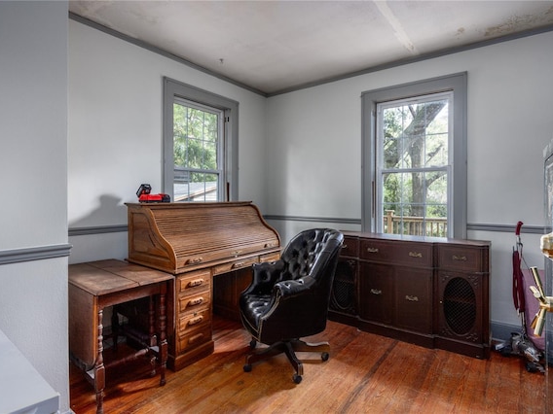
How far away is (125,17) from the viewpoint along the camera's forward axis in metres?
2.68

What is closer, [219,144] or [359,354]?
[359,354]

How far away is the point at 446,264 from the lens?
2805 millimetres

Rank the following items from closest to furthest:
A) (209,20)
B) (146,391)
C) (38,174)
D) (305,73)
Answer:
(38,174), (146,391), (209,20), (305,73)

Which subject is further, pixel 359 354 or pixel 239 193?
pixel 239 193

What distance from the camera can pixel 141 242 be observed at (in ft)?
9.08

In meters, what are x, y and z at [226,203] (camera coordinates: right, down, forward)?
(-0.51, -0.03, 3.30)

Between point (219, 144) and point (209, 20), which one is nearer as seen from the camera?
point (209, 20)

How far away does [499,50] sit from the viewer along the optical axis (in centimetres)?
293

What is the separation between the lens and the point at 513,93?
2865mm

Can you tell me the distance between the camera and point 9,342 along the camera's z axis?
49.5 inches

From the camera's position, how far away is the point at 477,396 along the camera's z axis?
2.13 meters

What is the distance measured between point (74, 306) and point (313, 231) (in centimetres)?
196

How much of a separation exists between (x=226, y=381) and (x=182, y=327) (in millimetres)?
532

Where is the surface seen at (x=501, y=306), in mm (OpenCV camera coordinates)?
(2121, 939, 2950)

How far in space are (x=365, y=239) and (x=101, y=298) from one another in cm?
233

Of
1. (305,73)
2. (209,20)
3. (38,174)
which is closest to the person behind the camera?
(38,174)

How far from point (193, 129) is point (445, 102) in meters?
2.77

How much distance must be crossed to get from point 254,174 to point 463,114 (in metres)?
2.57

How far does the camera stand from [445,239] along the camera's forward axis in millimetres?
2994

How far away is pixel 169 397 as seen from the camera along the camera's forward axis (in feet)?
7.10

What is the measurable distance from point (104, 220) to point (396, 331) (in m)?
2.89

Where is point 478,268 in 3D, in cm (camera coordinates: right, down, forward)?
(172, 53, 267)
